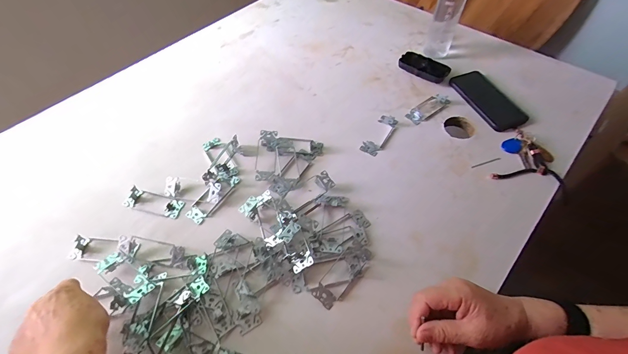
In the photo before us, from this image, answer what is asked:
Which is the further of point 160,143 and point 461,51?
point 461,51

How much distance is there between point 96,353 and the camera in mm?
286

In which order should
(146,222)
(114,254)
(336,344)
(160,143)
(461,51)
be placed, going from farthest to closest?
(461,51) → (160,143) → (146,222) → (114,254) → (336,344)

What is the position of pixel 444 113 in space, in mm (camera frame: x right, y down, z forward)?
(260, -127, 596)

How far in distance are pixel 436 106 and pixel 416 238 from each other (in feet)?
0.956

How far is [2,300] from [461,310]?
0.640m

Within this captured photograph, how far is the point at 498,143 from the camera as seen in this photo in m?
0.549

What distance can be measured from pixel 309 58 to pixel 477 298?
1.994ft

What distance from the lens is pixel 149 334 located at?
1.267ft

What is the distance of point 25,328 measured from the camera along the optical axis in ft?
1.014

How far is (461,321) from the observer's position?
1.143 feet

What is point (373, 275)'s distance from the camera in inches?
17.09

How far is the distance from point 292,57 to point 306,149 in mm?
288

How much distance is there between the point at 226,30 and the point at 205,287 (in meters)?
0.670

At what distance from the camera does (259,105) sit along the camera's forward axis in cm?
63.7

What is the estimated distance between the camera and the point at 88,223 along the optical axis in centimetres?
50.7

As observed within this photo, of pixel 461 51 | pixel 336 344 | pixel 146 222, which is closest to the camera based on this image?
pixel 336 344

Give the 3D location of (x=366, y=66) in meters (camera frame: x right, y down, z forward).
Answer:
(0.124, -0.262, 0.710)

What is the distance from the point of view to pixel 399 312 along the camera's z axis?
402 mm

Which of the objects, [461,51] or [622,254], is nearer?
[622,254]

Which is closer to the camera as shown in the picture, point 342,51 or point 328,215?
point 328,215

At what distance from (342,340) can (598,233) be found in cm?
46.8

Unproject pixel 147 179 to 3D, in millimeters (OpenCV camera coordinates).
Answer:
(-306, 4, 547)
